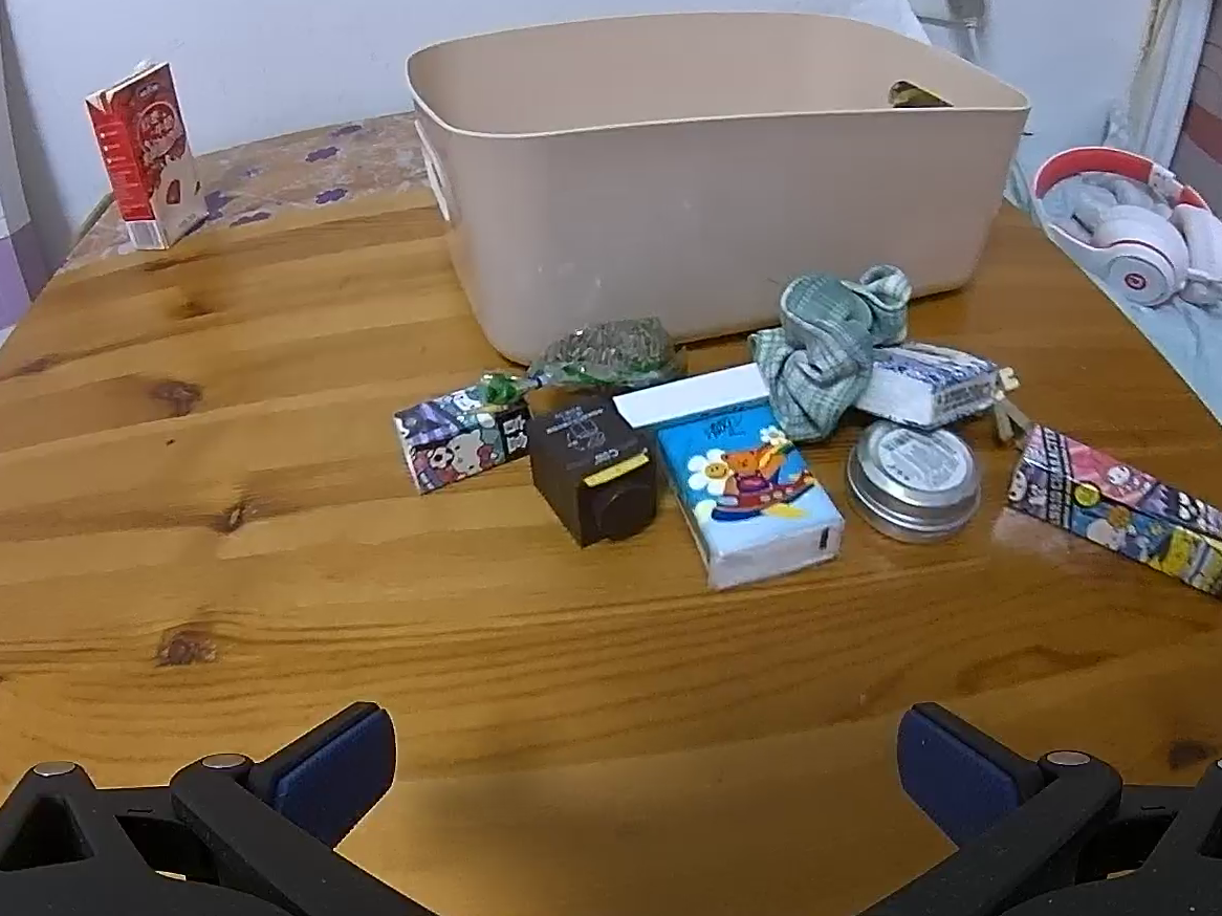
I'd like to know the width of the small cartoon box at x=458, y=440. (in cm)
3.3
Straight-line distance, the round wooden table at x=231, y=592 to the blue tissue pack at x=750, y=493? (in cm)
19.2
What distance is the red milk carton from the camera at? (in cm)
40.0
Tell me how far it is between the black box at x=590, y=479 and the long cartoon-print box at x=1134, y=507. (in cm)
20.6
